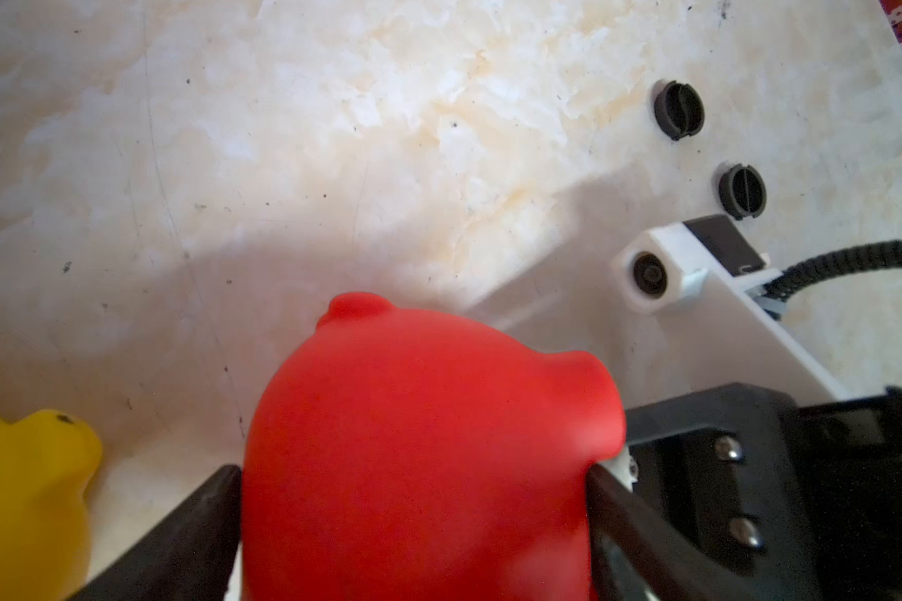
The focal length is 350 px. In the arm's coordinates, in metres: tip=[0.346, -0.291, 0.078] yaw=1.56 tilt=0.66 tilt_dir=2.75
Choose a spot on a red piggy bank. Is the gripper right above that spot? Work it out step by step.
Red piggy bank: pixel (429, 435)
Going straight down, the gripper lands at: (408, 484)
Offset right in the picture ≈ -0.002 m
Offset up in the picture ≈ 0.018 m
Picture right, in the arm's axes = (cos(yaw), sin(yaw)) = (cos(1.56), sin(1.56)) = (0.011, 1.000)
Picture up, in the arm's axes = (-sin(yaw), cos(yaw)) = (-1.000, 0.011)
Move = offset right · picture right + offset up · picture up = -0.002 · (0.011, 1.000) + 0.018 · (-1.000, 0.011) = (-0.018, -0.002) m
New position = tip + move = (0.346, -0.291) + (-0.018, -0.002) = (0.328, -0.293) m
Length of the move = √((-0.018)² + (-0.002)²) = 0.018 m
Lined up (within 0.02 m)? 0.018 < 0.02, so yes
